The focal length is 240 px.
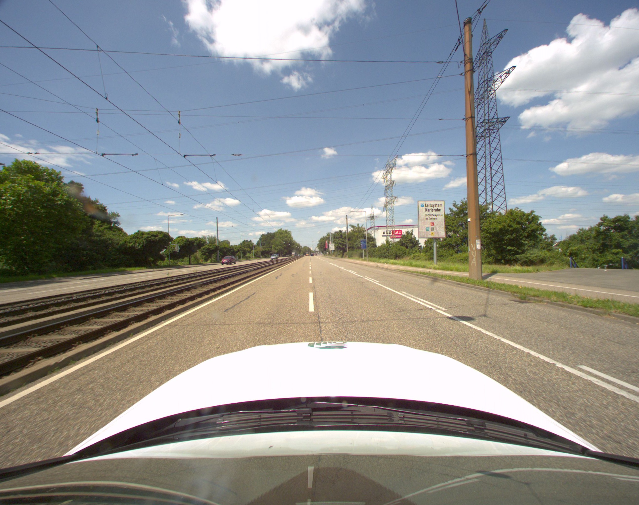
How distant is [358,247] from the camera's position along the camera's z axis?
50.0 m

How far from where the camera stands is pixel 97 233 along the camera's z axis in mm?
36066

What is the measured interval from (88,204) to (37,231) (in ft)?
44.4

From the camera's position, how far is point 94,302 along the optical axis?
960 centimetres

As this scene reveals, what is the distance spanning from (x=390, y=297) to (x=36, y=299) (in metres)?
14.2

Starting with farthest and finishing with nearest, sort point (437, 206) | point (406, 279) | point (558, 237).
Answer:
point (558, 237)
point (437, 206)
point (406, 279)

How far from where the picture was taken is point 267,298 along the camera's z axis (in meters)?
8.32

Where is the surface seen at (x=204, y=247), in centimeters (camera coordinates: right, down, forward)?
(-2751, -73, 5531)

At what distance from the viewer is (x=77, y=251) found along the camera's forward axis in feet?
101

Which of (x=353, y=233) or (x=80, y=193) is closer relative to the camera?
(x=80, y=193)

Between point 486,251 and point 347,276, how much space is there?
58.3 ft

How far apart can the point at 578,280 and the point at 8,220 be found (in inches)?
1617

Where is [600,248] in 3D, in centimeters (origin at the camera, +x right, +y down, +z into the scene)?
(3428, -28, 2963)

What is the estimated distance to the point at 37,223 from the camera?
21605 millimetres

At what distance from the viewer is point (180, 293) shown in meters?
10.9

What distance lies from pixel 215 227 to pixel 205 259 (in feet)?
32.7

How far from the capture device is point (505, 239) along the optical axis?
72.9 ft

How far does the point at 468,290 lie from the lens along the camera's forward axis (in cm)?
915

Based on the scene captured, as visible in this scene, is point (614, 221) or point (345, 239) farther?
point (345, 239)

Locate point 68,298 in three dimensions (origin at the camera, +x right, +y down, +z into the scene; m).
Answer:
(-10.36, 1.89, 9.69)

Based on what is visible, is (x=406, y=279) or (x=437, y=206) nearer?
(x=406, y=279)

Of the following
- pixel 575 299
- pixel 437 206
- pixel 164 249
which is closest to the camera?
pixel 575 299

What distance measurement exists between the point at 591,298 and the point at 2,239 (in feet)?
122
